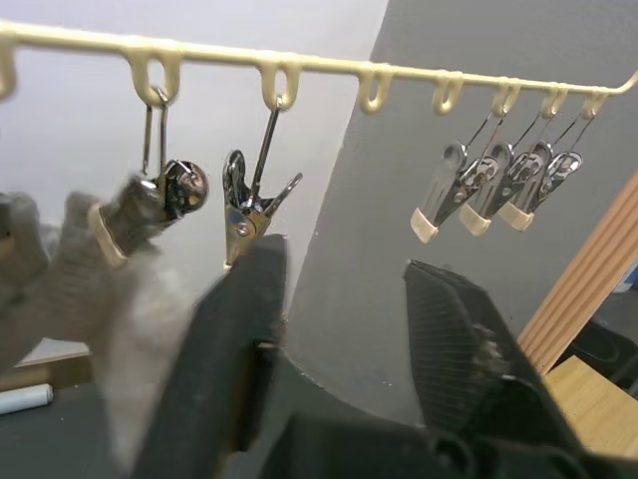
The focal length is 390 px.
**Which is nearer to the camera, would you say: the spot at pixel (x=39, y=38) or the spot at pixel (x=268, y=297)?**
spot at pixel (x=268, y=297)

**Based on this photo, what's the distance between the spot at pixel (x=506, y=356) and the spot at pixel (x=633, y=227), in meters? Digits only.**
0.402

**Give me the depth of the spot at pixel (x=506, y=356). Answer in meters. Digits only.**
0.066

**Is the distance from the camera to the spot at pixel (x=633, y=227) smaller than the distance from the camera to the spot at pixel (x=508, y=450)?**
no

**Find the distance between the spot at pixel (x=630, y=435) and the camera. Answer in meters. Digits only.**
0.376

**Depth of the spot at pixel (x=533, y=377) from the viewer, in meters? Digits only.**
0.064

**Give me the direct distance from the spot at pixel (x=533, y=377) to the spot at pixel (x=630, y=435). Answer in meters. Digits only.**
0.444

